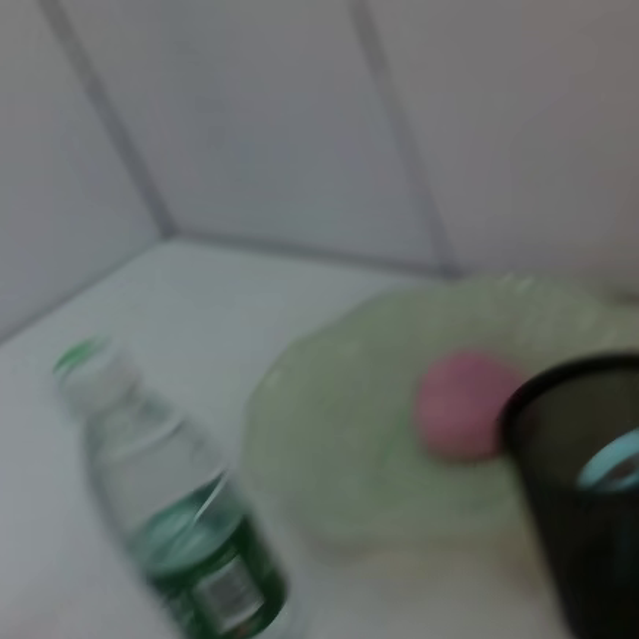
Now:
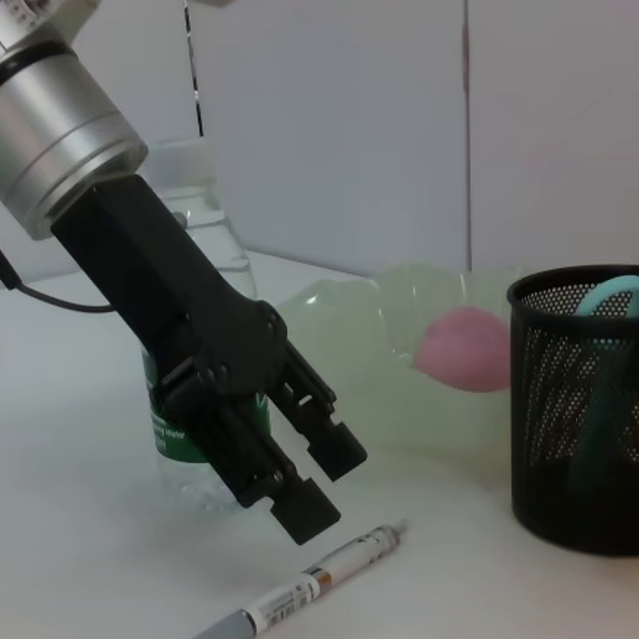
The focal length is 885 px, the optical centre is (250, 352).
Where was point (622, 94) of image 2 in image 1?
[571, 50]
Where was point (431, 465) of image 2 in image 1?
[463, 564]
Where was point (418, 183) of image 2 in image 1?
[370, 159]
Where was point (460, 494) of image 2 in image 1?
[502, 608]
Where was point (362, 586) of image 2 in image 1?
out of view
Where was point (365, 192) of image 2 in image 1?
[317, 172]
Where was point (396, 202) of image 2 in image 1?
[352, 180]
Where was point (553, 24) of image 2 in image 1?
out of view
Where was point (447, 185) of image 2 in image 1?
[402, 159]
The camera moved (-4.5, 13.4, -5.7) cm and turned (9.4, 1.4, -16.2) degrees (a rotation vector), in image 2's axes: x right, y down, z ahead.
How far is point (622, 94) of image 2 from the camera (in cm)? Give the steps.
In image 1: (571, 50)
Lens distortion: small
Corrected for the turn = (571, 50) rotated by (-9.4, -1.4, 16.2) degrees = (585, 298)
Disparity in y = 298 - 94 = 204 px
Pixels from centre = 298 - 352 = -54 px
Depth = (focal length * move down - pixels from centre * move ahead) / disparity = (885 * 13.4 - (-54) * (-5.7)) / 204 = (11859 - 307.8) / 204 = 11551.2 / 204 = 56.6 cm
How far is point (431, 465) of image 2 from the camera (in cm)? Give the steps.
In image 1: (463, 564)
Lens distortion: small
Corrected for the turn = (463, 564) rotated by (-9.4, -1.4, 16.2) degrees = (360, 774)
Disparity in y = 774 - 465 = 309 px
Pixels from centre = 774 - 352 = 422 px
Depth = (focal length * move down - pixels from centre * move ahead) / disparity = (885 * 13.4 - 422 * (-5.7)) / 309 = (11859 - (-2405.4)) / 309 = 14264.4 / 309 = 46.2 cm
